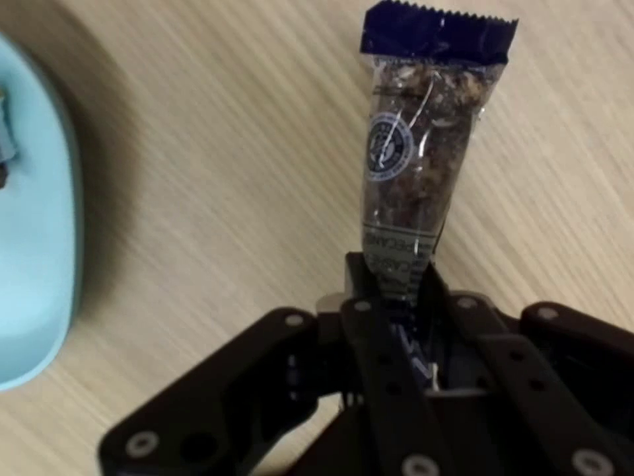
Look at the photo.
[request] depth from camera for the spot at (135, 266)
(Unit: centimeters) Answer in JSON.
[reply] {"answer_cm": 24}
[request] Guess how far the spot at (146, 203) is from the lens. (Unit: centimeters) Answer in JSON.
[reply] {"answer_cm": 23}
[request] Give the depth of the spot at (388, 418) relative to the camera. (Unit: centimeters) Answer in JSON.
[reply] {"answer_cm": 8}
